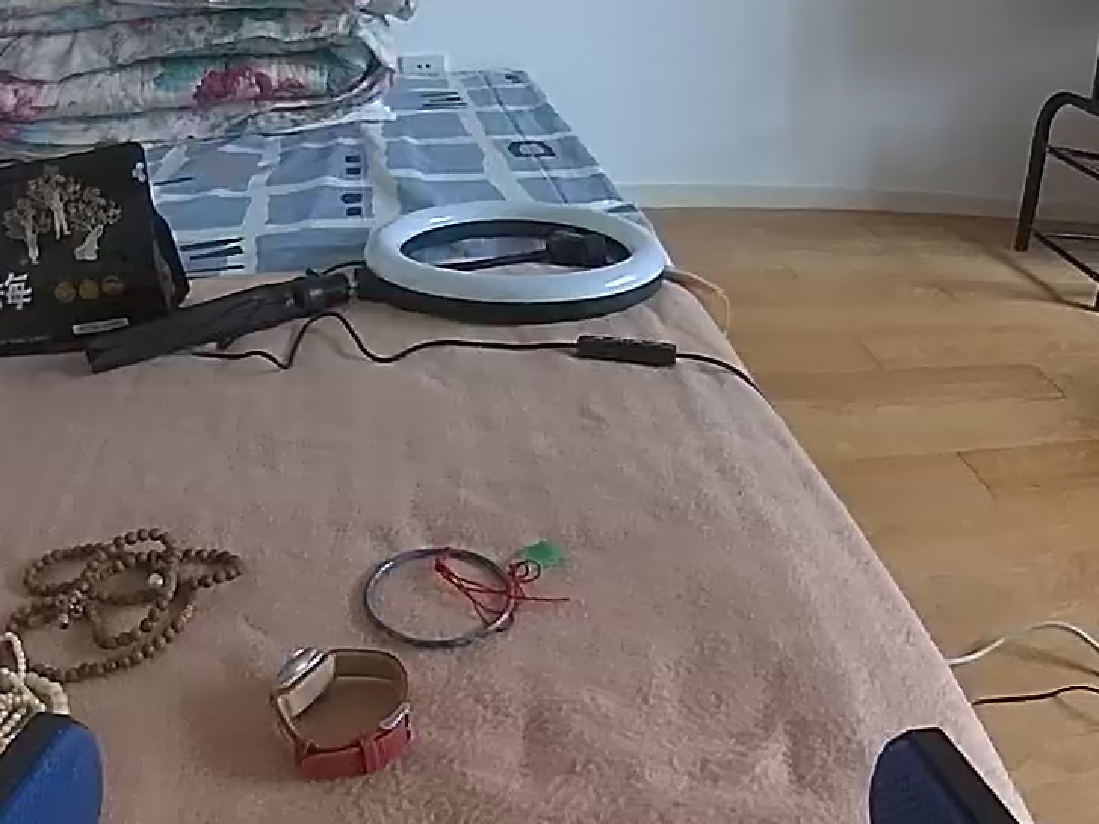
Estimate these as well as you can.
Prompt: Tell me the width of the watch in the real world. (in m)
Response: 0.055

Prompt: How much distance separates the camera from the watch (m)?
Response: 0.380

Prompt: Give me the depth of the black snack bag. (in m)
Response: 0.640

